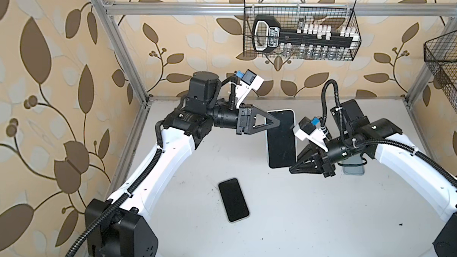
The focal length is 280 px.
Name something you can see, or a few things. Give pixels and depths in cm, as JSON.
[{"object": "black phone", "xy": [234, 202], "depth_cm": 92.0}, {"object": "black tool in basket", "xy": [268, 34], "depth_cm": 84.7}]
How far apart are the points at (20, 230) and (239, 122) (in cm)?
56.6
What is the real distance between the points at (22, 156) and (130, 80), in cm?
58.0
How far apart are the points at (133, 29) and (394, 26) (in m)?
0.94
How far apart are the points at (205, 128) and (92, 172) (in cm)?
55.7
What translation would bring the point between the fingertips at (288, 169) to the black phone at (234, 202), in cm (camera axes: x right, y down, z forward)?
-15.8, 13.7, 20.2
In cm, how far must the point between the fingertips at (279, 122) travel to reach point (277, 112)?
2.4
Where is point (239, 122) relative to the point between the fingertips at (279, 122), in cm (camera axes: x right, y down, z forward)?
-9.3, -0.1, -4.8
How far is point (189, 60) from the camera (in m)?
1.11
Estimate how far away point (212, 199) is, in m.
0.94
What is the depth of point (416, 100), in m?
1.23
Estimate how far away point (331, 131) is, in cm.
70.3
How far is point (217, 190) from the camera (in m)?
0.95
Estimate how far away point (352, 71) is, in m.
1.16
